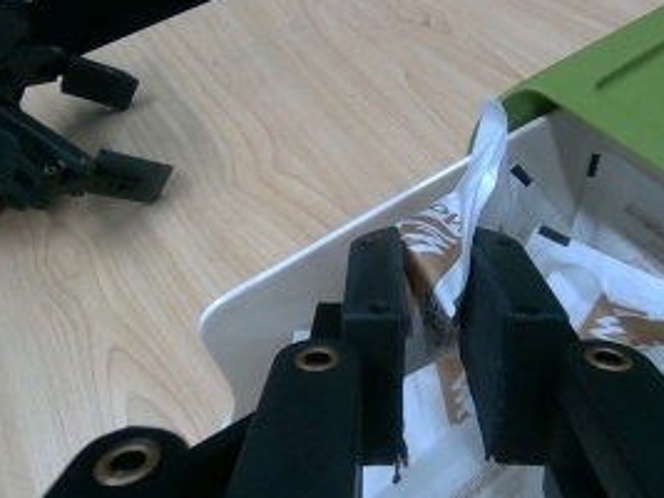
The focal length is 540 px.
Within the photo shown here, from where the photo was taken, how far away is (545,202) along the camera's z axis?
6.39 inches

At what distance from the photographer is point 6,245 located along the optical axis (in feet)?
1.016

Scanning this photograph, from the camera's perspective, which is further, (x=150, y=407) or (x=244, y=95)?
(x=244, y=95)

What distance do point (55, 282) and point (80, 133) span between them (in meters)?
0.116

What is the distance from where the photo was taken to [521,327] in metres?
0.073

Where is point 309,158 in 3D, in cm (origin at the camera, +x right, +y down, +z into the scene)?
(-1.2, -5.2, 31.5)

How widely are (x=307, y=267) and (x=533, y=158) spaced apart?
73 mm

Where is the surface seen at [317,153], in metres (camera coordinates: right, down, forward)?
(-0.008, -0.056, 0.317)

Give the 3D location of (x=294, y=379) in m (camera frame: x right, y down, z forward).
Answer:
(-0.004, 0.016, 0.068)

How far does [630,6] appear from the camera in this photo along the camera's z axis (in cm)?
36.6

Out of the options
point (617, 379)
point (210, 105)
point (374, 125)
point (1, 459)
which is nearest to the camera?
point (617, 379)

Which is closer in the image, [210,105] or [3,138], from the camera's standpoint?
[3,138]

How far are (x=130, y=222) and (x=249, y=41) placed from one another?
0.560 ft

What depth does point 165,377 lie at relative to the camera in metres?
0.247

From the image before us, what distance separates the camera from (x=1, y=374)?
26.1cm

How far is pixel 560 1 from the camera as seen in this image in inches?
14.95

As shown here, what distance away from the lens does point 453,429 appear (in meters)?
0.124

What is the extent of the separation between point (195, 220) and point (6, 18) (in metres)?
0.121

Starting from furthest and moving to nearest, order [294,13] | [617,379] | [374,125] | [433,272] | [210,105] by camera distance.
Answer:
[294,13]
[210,105]
[374,125]
[433,272]
[617,379]

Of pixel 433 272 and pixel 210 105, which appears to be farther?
pixel 210 105

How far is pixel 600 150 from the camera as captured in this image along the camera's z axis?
15.9 centimetres

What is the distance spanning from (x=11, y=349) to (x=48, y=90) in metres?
0.202

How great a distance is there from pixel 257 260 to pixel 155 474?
0.730 ft
